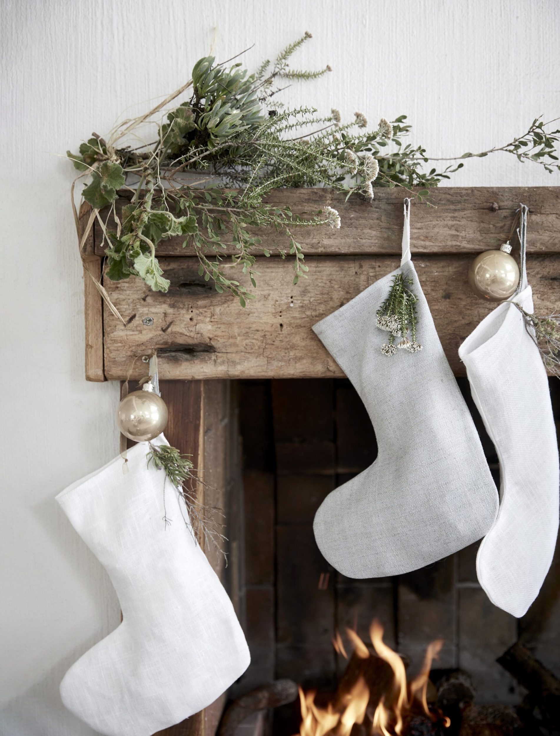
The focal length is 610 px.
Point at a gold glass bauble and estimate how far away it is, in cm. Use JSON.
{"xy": [494, 275], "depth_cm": 80.4}
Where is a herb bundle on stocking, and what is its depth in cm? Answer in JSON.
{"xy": [399, 316], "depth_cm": 81.2}
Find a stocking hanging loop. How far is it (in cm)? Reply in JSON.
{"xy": [522, 246], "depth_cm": 82.9}
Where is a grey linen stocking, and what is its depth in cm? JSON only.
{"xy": [413, 447], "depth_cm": 80.7}
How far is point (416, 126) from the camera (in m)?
0.904
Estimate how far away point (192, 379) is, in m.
0.887
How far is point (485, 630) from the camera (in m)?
1.154
